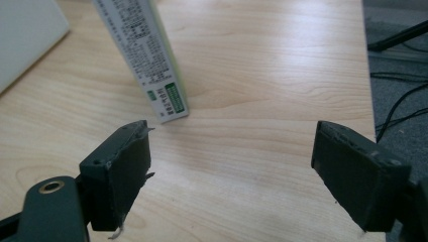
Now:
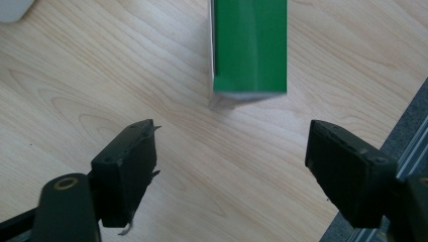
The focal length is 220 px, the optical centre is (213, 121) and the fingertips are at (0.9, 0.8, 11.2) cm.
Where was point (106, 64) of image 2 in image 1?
[57, 117]
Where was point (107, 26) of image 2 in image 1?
[62, 92]
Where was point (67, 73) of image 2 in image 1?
[16, 135]
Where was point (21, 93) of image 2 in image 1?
out of view
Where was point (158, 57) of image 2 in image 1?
[107, 99]
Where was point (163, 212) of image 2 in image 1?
out of view
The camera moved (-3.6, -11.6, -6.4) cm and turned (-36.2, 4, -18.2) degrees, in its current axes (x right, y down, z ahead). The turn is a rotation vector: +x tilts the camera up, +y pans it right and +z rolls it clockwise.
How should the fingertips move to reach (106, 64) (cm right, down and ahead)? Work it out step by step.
In image 1: (57, 117)
Lens distortion: small
Without the rotation = (57, 117) rotated by (36.2, -4, 18.2) degrees = (8, -136)
Disparity in y = -136 - 64 = -200 px
Pixels from centre = -136 - 121 = -257 px
Depth = (focal length * move down - pixels from centre * move ahead) / disparity = (220 * (-11.6) - (-257) * (-6.4)) / (-200) = (-2552 - 1644.8) / (-200) = -4196.8 / (-200) = 21.0 cm
Right of the camera = (x - centre x) * depth / focal length = (106 - 213) * 21.0 / 220 = -10.2 cm
Down from the camera = (y - centre y) * depth / focal length = (64 - 121) * 21.0 / 220 = -5.4 cm
From the fingertips = (right, down, depth) - fingertips = (-10.2, -5.4, 21.0) - (0.9, 0.8, 11.2) = (-11.1, -6.2, 9.8) cm
Between the fingers? no
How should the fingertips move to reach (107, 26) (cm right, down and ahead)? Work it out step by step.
In image 1: (62, 92)
Lens distortion: small
Without the rotation = (62, 92) rotated by (36.2, -4, 18.2) degrees = (8, -189)
Disparity in y = -189 - 26 = -215 px
Pixels from centre = -189 - 121 = -310 px
Depth = (focal length * move down - pixels from centre * move ahead) / disparity = (220 * (-11.6) - (-310) * (-6.4)) / (-215) = (-2552 - 1984) / (-215) = -4536 / (-215) = 21.1 cm
Right of the camera = (x - centre x) * depth / focal length = (107 - 213) * 21.1 / 220 = -10.2 cm
Down from the camera = (y - centre y) * depth / focal length = (26 - 121) * 21.1 / 220 = -9.1 cm
From the fingertips = (right, down, depth) - fingertips = (-10.2, -9.1, 21.1) - (0.9, 0.8, 11.2) = (-11.1, -9.9, 9.9) cm
Between the fingers? no
